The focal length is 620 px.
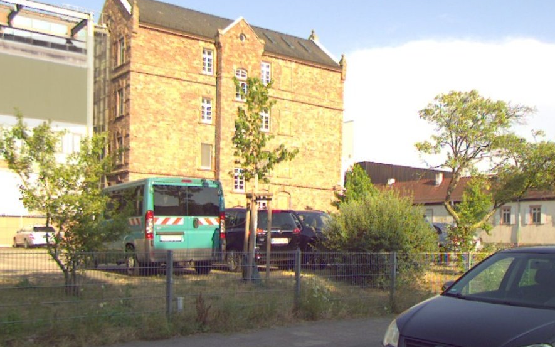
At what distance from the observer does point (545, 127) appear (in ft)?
59.9

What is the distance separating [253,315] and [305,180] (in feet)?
163

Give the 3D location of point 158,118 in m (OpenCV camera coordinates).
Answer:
(-9.57, -4.15, 50.66)

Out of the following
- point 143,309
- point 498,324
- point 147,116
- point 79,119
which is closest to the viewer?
point 498,324

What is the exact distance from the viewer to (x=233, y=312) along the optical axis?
9.27 meters

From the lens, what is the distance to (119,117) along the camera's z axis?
50847mm

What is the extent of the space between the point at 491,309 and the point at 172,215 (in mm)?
9723

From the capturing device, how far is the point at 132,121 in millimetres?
49281

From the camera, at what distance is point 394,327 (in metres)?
5.30

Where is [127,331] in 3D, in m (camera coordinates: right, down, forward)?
(-1.99, 2.01, 8.05)

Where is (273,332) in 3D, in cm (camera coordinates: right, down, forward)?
(-7, 221, 884)

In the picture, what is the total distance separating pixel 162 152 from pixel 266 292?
133 ft

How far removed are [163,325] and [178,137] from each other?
43.9 meters

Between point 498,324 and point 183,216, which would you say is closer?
point 498,324

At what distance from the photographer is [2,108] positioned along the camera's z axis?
43230 millimetres

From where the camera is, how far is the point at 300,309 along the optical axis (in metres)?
10.2

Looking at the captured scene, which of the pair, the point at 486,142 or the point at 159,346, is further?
the point at 486,142

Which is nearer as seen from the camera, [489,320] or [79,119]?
[489,320]

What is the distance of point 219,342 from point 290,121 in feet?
168

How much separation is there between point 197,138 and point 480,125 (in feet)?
128

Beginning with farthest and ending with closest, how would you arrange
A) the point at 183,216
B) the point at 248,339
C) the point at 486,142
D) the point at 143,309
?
the point at 486,142 → the point at 183,216 → the point at 143,309 → the point at 248,339

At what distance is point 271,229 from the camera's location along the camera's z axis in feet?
50.2

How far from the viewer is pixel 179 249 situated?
887cm
